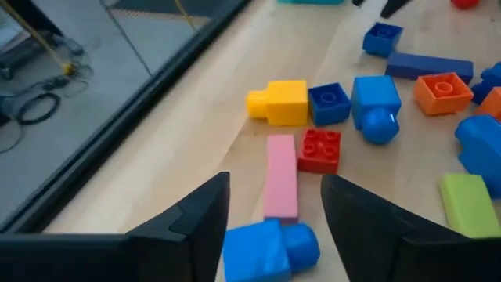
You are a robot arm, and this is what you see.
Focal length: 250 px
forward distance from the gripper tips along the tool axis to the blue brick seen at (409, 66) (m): 0.171
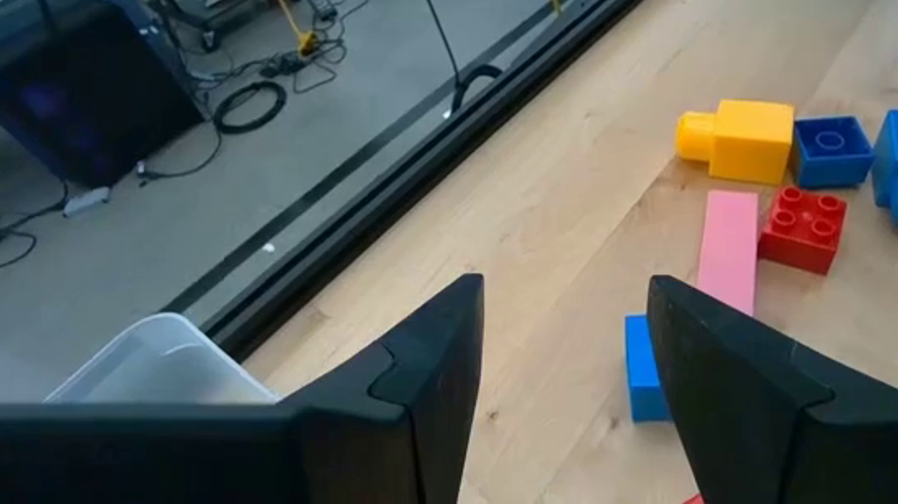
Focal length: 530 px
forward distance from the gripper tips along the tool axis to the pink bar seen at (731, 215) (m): 0.145
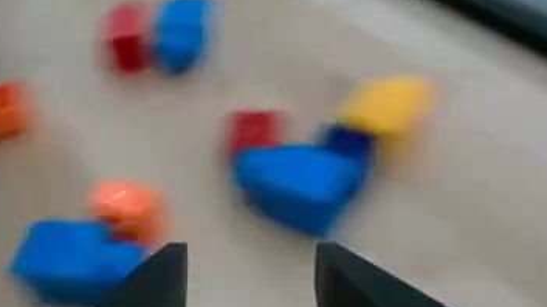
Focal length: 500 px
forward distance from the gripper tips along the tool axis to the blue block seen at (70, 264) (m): 0.111
